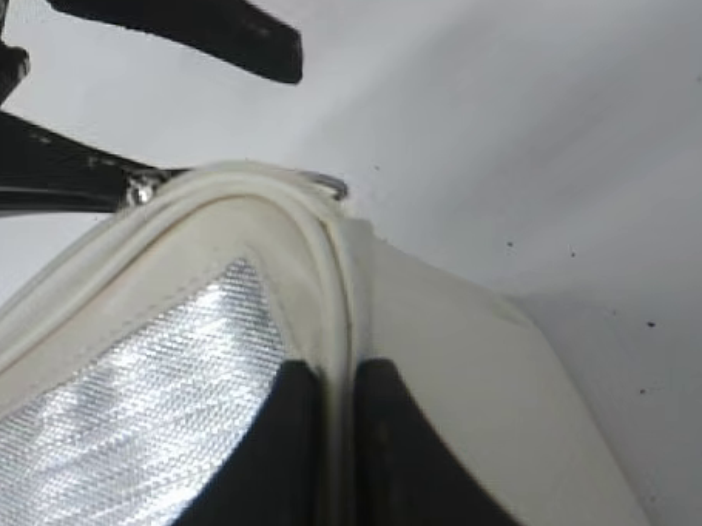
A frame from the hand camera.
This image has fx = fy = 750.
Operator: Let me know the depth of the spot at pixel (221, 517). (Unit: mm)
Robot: 77 mm
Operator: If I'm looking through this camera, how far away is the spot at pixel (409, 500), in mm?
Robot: 80 mm
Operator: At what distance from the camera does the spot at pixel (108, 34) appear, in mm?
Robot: 390 mm
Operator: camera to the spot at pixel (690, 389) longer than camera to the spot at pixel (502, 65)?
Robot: No
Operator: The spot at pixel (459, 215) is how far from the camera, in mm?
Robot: 263 mm
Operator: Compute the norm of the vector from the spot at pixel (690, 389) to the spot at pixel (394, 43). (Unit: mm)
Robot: 159 mm
